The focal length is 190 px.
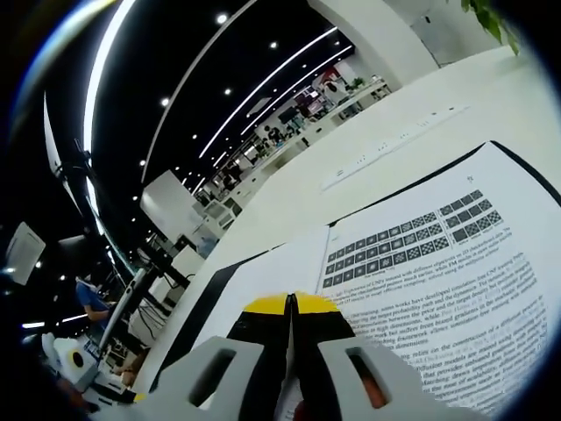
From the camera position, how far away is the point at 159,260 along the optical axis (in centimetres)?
46.4

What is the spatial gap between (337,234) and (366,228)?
1.27 inches

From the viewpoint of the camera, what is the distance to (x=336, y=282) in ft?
0.410

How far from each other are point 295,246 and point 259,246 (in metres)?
0.120

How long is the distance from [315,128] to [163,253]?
203.5 centimetres

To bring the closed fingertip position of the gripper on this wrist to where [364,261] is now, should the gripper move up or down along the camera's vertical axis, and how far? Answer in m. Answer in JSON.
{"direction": "up", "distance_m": 0.028}

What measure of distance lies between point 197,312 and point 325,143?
26.09 inches

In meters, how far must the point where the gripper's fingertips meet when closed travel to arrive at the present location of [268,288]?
0.066

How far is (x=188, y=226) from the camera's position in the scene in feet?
13.271

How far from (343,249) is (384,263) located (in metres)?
0.046

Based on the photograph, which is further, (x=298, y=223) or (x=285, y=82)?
(x=285, y=82)

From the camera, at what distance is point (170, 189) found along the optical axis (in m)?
4.139

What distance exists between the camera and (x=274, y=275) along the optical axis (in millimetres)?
196

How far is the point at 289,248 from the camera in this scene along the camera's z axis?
0.727ft

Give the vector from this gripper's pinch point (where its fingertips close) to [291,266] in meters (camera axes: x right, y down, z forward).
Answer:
(0.000, -0.008, 0.062)

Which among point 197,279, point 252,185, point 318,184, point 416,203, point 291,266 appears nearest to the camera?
point 416,203

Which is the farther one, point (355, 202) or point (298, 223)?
point (298, 223)

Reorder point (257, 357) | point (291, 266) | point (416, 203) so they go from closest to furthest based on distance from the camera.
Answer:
point (257, 357), point (416, 203), point (291, 266)

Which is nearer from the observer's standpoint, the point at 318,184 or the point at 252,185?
the point at 318,184

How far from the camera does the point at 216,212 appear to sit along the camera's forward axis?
317.1 cm

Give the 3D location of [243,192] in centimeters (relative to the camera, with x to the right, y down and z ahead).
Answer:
(-65.6, -33.3, 270.9)

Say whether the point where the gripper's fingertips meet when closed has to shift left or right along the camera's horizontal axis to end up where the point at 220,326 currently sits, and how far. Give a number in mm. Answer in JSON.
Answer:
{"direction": "left", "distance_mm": 86}

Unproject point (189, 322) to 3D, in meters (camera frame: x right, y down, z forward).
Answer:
(-0.176, 0.194, 0.260)

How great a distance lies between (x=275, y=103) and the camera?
5.282 meters

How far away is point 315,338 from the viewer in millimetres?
65

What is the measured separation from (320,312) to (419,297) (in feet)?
0.175

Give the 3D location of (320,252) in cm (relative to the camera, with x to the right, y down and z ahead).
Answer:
(3.1, 3.5, 16.9)
